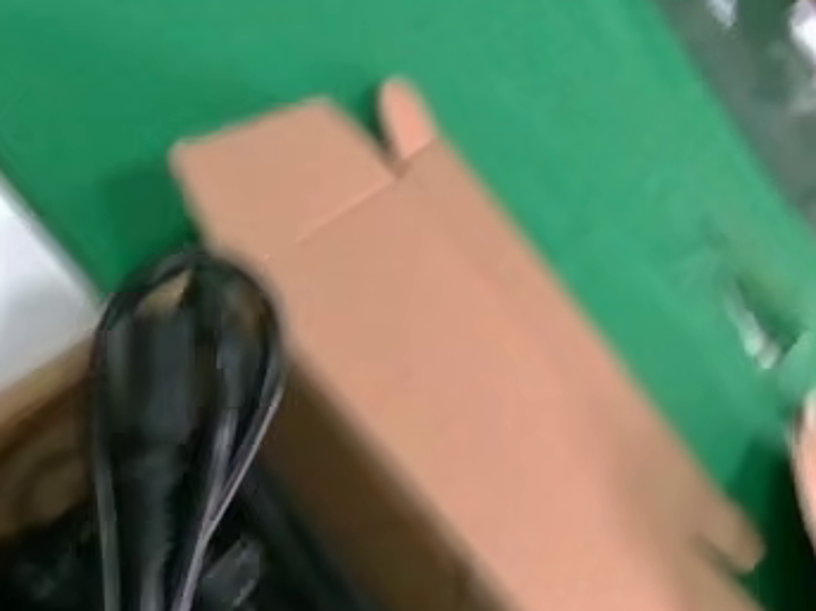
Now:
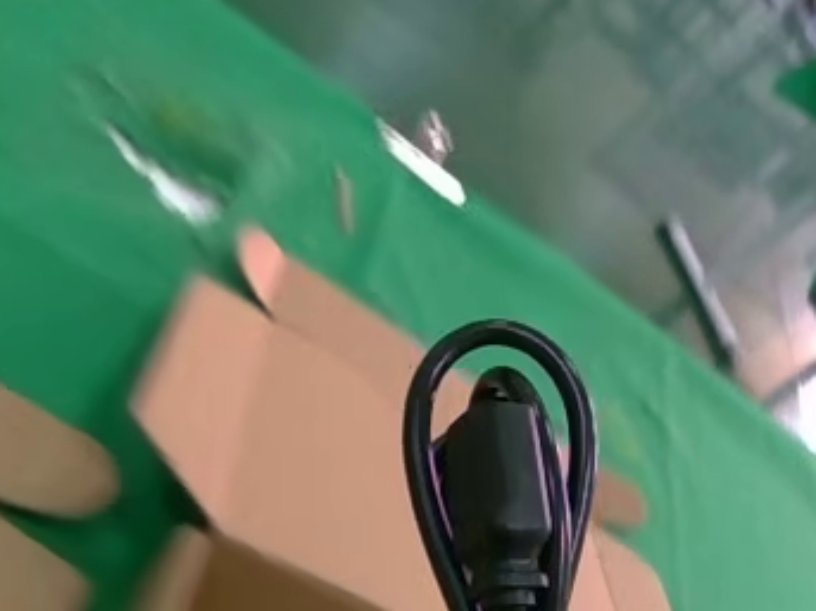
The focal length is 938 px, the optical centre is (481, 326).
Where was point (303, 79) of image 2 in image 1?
out of view
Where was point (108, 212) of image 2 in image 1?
[727, 345]
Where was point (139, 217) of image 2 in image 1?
[741, 354]
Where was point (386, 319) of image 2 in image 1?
out of view
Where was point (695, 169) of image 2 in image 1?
out of view
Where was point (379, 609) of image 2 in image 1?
out of view
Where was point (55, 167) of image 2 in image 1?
[702, 302]
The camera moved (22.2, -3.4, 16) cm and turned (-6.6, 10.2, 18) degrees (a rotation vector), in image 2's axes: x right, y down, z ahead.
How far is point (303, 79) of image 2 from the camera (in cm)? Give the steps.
In image 1: out of view, so can't triangulate
Estimated depth ≈ 64.7 cm
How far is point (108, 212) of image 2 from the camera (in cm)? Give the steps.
In image 1: (727, 345)
Lens distortion: small
Corrected for the turn = (727, 345) rotated by (6.6, -10.2, -18) degrees = (536, 189)
Shift in x = 536 - 108 = 428 px
Pixels from centre = 536 - 481 = 55 px
Depth = (focal length * move right - pixels from centre * move ahead) / shift = (938 * 22.2 - 55 * 16) / 428 = (20823.6 - 880) / 428 = 19943.6 / 428 = 46.6 cm
